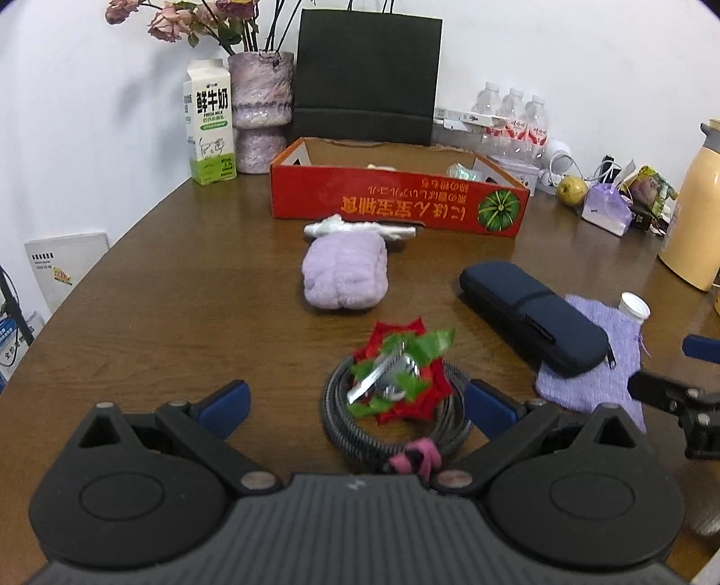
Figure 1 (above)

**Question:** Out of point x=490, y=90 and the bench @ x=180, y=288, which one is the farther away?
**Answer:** point x=490, y=90

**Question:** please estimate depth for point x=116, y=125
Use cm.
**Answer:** 57.1

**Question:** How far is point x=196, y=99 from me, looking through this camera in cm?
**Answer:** 44.2

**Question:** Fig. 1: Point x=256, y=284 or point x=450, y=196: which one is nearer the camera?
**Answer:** point x=256, y=284

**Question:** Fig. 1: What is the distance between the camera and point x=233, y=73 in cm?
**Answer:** 46.6

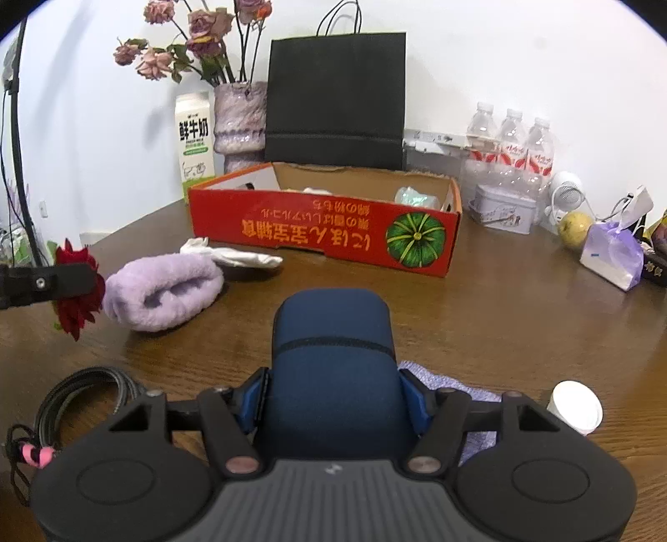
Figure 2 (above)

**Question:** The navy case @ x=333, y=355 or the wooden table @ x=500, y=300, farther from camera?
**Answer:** wooden table

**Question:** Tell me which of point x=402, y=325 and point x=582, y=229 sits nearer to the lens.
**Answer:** point x=402, y=325

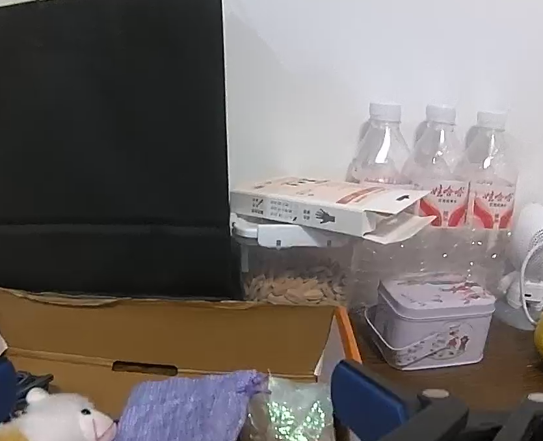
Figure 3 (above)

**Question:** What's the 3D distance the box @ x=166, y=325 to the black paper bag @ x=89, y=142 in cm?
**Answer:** 16.4

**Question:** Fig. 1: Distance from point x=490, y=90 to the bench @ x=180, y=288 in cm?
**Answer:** 69.7

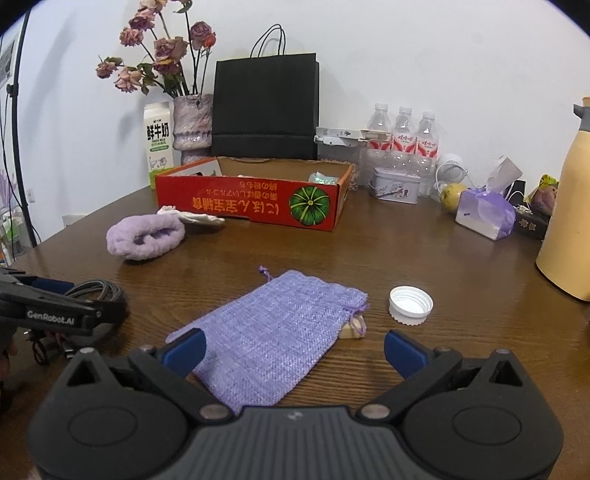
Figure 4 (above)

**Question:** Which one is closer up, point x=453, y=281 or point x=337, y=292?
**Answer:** point x=337, y=292

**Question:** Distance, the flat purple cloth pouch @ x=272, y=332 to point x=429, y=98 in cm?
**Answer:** 69.1

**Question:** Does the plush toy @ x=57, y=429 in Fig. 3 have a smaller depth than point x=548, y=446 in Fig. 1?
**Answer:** nope

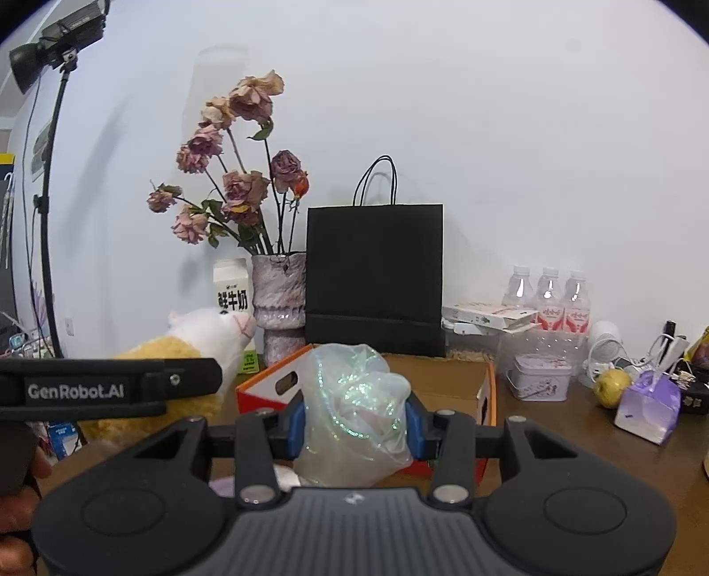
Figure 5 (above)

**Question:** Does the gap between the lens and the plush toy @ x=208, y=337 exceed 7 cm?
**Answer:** yep

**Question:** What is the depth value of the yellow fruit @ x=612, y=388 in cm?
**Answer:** 41.9

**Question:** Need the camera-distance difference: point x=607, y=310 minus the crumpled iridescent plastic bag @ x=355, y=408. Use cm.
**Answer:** 43.2

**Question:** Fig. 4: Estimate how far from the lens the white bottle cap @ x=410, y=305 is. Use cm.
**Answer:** 22.3

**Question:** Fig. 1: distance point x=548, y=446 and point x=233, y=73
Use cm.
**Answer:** 65.0

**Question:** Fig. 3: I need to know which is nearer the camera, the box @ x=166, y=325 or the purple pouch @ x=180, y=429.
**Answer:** purple pouch

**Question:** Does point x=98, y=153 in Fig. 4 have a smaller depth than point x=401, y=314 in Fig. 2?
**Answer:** nope

